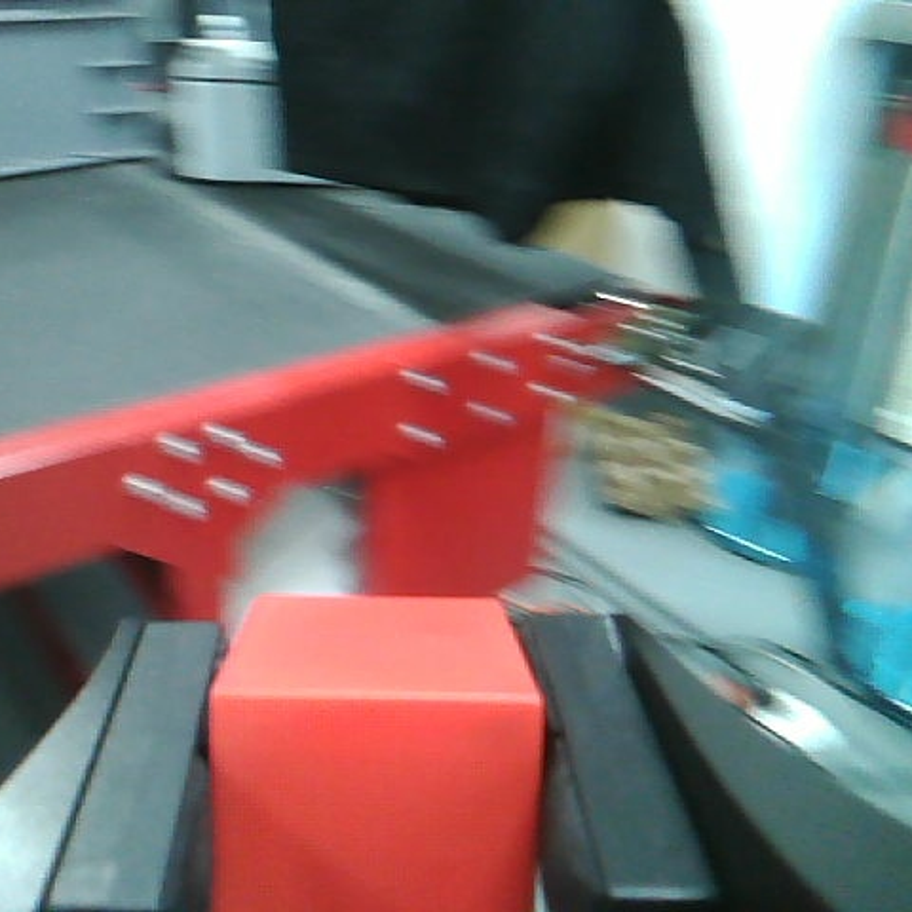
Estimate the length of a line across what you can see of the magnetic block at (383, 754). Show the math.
Actual size ≈ 3.2 cm
Endpoints: (211, 754), (542, 754)
Apparent size = 542 - 211 = 331 px
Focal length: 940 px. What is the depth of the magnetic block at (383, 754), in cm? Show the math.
Distance from the camera = focal length * actual size / apparent size = 940 * 3.2 / 331 = 9.1 cm
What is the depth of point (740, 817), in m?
0.072
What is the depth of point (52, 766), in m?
0.083
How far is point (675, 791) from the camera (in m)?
0.081
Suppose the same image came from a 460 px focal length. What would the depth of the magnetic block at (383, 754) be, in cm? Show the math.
Distance from the camera = focal length * actual size / apparent size = 460 * 3.2 / 331 = 4.4 cm
